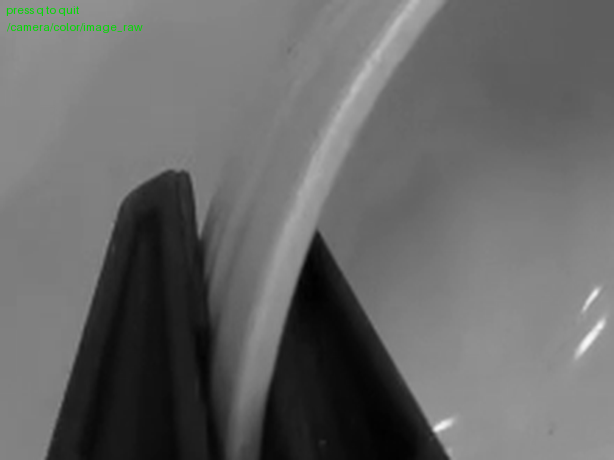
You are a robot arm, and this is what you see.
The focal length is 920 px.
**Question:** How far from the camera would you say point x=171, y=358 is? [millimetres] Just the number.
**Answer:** 86

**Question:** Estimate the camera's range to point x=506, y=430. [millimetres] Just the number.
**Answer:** 165

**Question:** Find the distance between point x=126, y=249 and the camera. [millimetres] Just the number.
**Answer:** 101

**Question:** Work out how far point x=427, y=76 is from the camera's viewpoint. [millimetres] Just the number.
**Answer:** 141

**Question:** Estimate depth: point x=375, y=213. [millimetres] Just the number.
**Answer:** 146

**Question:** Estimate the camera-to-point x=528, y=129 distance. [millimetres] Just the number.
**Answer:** 157

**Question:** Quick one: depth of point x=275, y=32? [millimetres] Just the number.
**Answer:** 176

